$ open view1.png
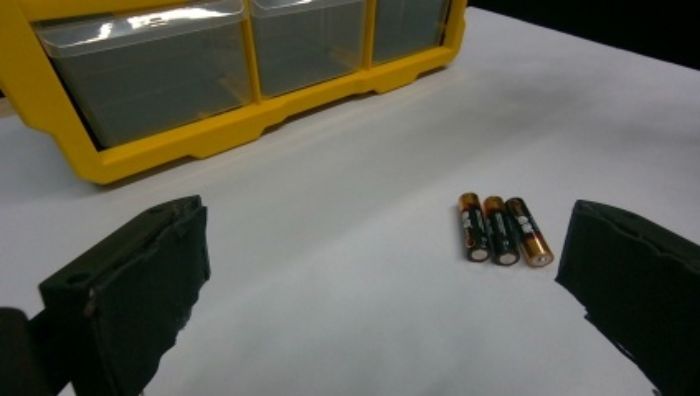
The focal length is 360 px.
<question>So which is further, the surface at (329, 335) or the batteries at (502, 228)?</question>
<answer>the batteries at (502, 228)</answer>
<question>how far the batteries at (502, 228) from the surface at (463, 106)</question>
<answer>approx. 182 mm</answer>
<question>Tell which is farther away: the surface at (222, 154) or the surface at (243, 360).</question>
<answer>the surface at (222, 154)</answer>
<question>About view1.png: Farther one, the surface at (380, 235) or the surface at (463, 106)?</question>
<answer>the surface at (463, 106)</answer>
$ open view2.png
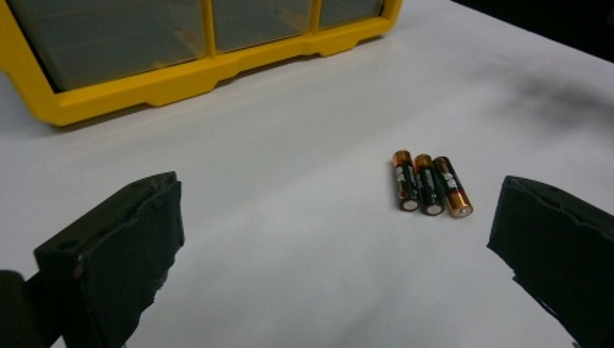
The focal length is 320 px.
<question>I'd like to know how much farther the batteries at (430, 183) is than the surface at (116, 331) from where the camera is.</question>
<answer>approx. 156 mm</answer>
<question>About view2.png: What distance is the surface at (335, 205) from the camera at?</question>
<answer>approx. 213 mm</answer>
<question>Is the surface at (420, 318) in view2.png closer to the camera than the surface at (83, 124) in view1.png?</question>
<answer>yep</answer>
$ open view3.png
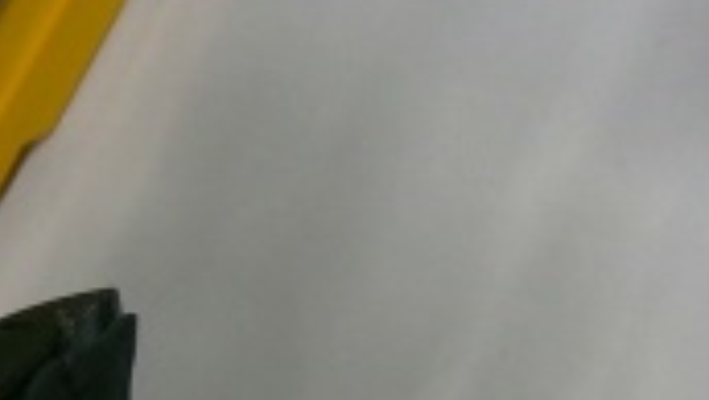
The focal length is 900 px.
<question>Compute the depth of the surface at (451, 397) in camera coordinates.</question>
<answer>approx. 222 mm</answer>
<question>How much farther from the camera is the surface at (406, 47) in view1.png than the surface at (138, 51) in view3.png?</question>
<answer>107 mm</answer>
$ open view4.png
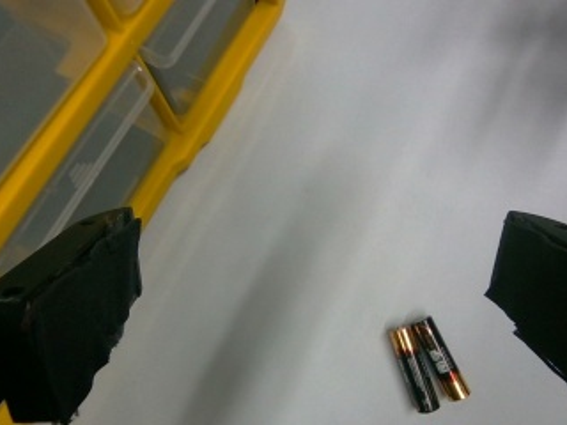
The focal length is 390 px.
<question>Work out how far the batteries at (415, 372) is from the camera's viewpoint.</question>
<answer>approx. 226 mm</answer>
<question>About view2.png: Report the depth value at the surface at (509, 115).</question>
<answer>approx. 324 mm</answer>
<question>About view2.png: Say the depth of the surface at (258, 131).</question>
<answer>approx. 256 mm</answer>
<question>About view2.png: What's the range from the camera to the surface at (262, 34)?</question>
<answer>approx. 301 mm</answer>
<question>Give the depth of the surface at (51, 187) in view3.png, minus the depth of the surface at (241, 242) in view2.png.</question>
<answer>74 mm</answer>
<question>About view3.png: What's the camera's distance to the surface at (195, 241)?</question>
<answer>approx. 247 mm</answer>
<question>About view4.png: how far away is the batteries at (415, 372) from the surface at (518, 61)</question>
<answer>approx. 245 mm</answer>
